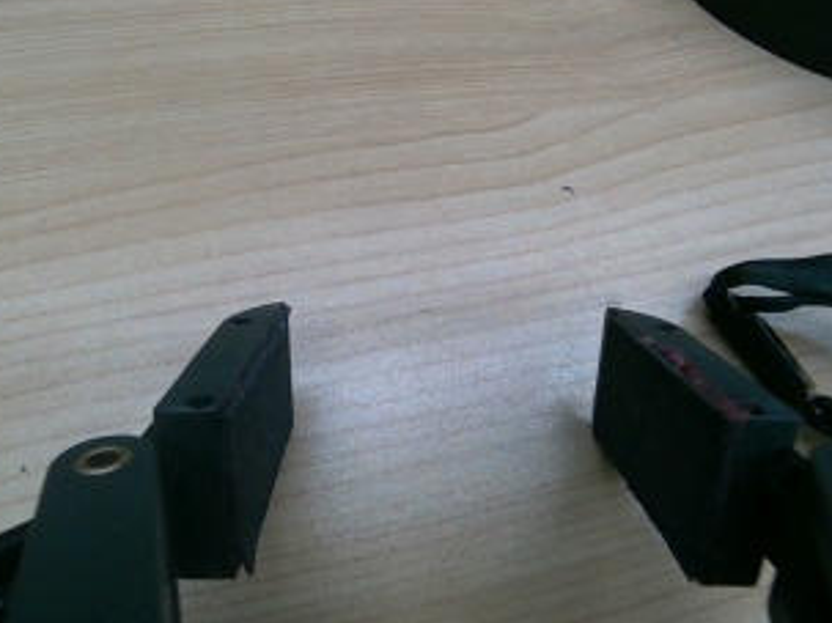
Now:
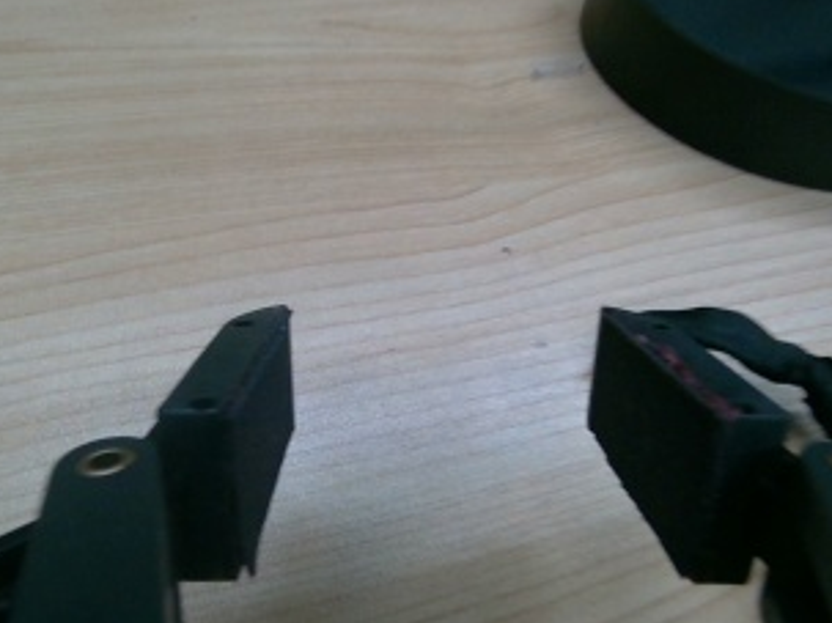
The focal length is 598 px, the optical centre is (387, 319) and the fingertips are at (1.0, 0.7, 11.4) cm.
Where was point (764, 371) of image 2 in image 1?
out of view
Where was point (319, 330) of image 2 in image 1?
[340, 287]
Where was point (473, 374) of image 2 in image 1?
[529, 340]
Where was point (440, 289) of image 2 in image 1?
[488, 236]
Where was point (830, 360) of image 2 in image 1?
out of view
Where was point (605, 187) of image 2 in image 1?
[689, 113]
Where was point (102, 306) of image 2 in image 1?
[83, 259]
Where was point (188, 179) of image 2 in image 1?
[187, 112]
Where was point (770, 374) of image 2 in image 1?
out of view
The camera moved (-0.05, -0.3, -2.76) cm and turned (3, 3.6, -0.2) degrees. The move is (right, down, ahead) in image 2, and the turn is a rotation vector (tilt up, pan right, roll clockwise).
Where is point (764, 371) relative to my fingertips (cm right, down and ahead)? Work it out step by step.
In image 1: out of view, so can't triangulate
Depth by eye ≈ 13.2 cm
Right of the camera = (x - centre x) × depth / focal length = (764 - 387) × 13.2 / 598 = 8.3 cm
Down from the camera = (y - centre y) × depth / focal length = (371 - 319) × 13.2 / 598 = 1.1 cm
From the fingertips = (right, down, depth) - fingertips = (8.3, 1.1, 13.2) - (1.0, 0.7, 11.4) = (7.3, 0.4, 1.8) cm
Between the fingers? no
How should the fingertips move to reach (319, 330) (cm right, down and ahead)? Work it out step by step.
In image 1: (340, 287)
Lens distortion: small
Without the rotation = (340, 287) rotated by (-3, -3.6, 0.2) degrees = (302, 318)
Disparity in x = 302 - 319 = -17 px
Pixels from centre = 302 - 387 = -85 px
Depth = (focal length × move right - pixels from centre × move ahead) / disparity = (598 × (-0.05) - (-85) × (-2.76)) / (-17) = (-29.9 - 234.6) / (-17) = -264.5 / (-17) = 15.6 cm
Right of the camera = (x - centre x) × depth / focal length = (319 - 387) × 15.6 / 598 = -1.8 cm
Down from the camera = (y - centre y) × depth / focal length = (330 - 319) × 15.6 / 598 = 0.3 cm
From the fingertips = (right, down, depth) - fingertips = (-1.8, 0.3, 15.6) - (1.0, 0.7, 11.4) = (-2.8, -0.4, 4.2) cm
Between the fingers? no
